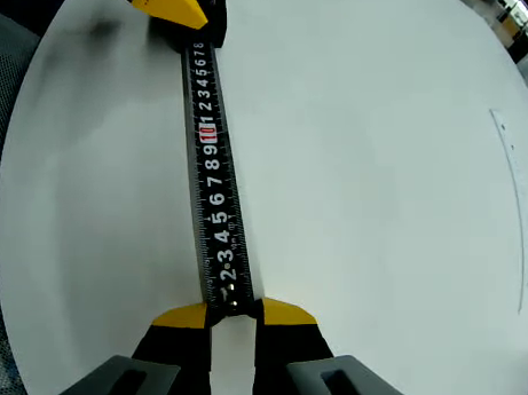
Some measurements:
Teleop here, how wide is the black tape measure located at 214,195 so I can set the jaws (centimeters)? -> 2.3
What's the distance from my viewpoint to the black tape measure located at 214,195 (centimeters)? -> 12.1
